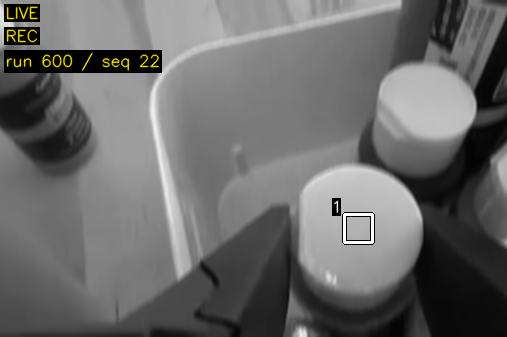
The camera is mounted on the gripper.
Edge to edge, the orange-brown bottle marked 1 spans 0.02 meters.
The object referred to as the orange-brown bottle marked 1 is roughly 0.04 meters long.
